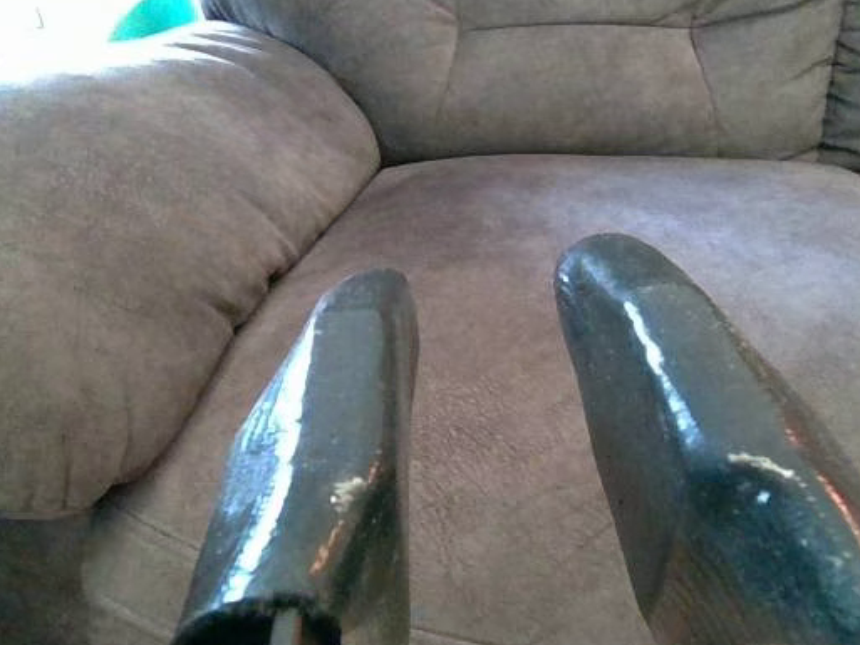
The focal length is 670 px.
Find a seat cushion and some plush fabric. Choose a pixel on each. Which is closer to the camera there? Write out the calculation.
Seat cushion: at (834, 272), depth ≈ 39.3 cm
Plush fabric: at (510, 36), depth ≈ 64.5 cm
Comparison: 39.3 < 64.5
Answer: seat cushion
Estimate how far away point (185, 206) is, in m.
0.373
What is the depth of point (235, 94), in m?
0.515
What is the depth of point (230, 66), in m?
0.566
